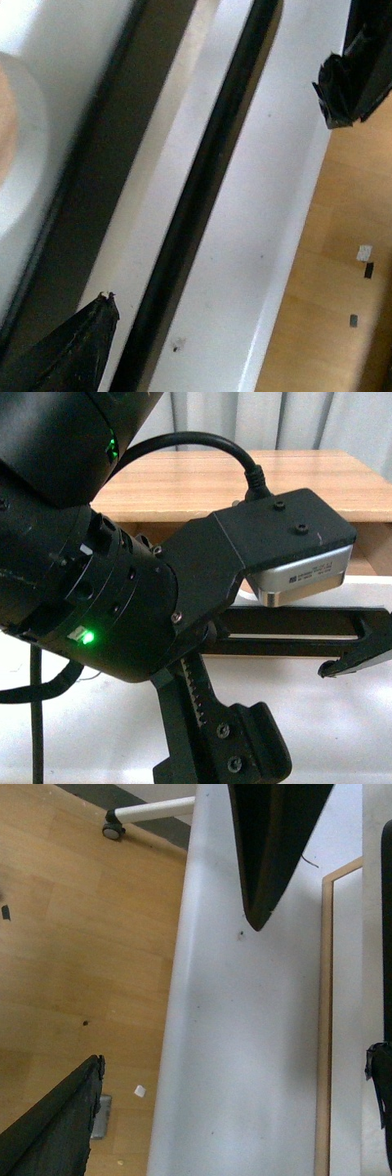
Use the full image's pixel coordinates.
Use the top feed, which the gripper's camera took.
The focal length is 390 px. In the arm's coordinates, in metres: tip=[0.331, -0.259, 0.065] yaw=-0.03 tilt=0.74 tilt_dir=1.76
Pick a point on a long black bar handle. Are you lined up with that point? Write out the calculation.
Long black bar handle: pixel (226, 104)
Going straight down, the gripper lands at: (286, 296)
Gap right in the image ≈ -0.011 m
Gap up in the image ≈ 0.055 m
Image right, in the arm's axes = (cos(yaw), sin(yaw)) = (cos(-0.03), sin(-0.03)) = (1.000, -0.030)
Image up, in the arm's axes = (-sin(yaw), cos(yaw)) = (0.030, 1.000)
Move = gap right · image right + gap up · image up = -0.011 · (1.000, -0.030) + 0.055 · (0.030, 1.000) = (-0.009, 0.055) m
Goal = tip + move = (0.331, -0.259) + (-0.009, 0.055) = (0.322, -0.204) m
Length of the move = √((-0.009)² + 0.055²) = 0.056 m
Lined up (within 0.02 m)? 0.056 ≥ 0.02, so no
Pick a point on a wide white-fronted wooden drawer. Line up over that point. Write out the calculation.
Wide white-fronted wooden drawer: pixel (251, 251)
Going straight down, the gripper lands at: (286, 296)
Gap right in the image ≈ -0.023 m
Gap up in the image ≈ 0.029 m
Image right, in the arm's axes = (cos(yaw), sin(yaw)) = (cos(-0.03), sin(-0.03)) = (1.000, -0.030)
Image up, in the arm's axes = (-sin(yaw), cos(yaw)) = (0.030, 1.000)
Move = gap right · image right + gap up · image up = -0.023 · (1.000, -0.030) + 0.029 · (0.030, 1.000) = (-0.022, 0.030) m
Goal = tip + move = (0.331, -0.259) + (-0.022, 0.030) = (0.309, -0.229) m
Length of the move = √((-0.022)² + 0.030²) = 0.037 m
Lined up before moving (within 0.02 m)? 0.037 ≥ 0.02, so no
